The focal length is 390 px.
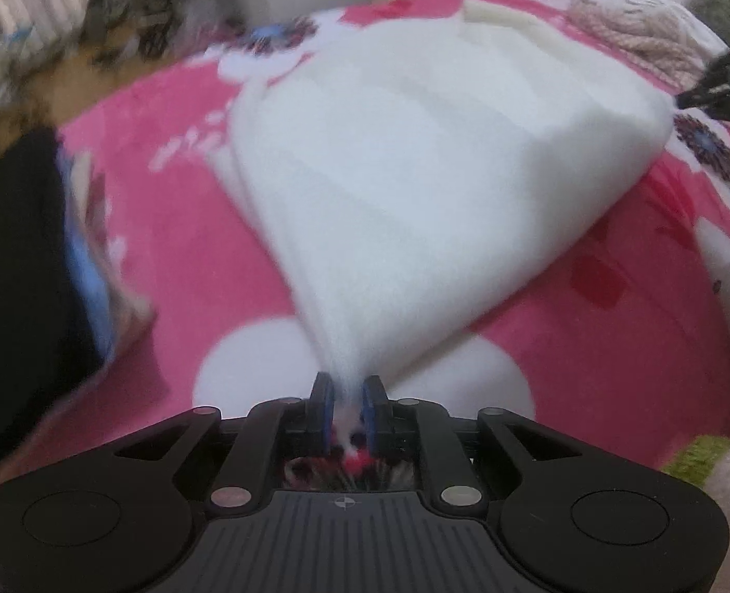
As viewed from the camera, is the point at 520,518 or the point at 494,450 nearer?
the point at 520,518

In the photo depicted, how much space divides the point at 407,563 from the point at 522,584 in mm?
18

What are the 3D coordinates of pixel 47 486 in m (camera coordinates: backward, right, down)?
(-0.049, -0.060, 0.037)

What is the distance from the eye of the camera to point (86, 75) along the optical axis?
1.677 metres

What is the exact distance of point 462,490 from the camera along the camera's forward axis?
0.065 meters

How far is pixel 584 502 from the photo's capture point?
0.056 meters

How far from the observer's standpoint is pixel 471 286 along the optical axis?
16.8 cm

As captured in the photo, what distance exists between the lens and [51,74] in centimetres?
162.4

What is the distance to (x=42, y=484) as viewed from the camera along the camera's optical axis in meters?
0.050

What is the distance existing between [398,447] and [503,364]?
0.332 ft

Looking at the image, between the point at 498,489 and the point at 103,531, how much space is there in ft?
0.257

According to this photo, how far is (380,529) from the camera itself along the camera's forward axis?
0.181 feet

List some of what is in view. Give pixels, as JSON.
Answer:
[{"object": "white garment", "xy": [427, 158]}, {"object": "pink bed", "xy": [200, 262]}]

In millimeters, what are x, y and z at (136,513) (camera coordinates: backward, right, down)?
(-50, -38, 37)

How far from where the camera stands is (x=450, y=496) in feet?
0.206

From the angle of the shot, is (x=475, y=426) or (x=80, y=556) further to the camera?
(x=475, y=426)

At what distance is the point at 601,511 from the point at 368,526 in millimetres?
41

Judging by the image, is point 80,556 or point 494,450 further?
point 494,450
